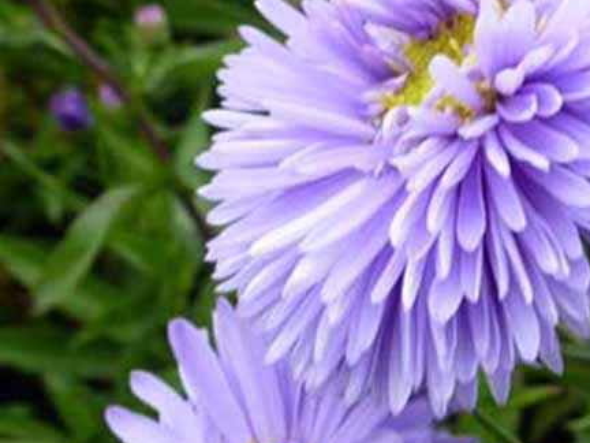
(1) Where along the depth axis is the narrow green leaf located at 79,248, counting from the camera?
1: 0.283 meters 2: 0.198 meters
Solution: 1: 0.283 meters
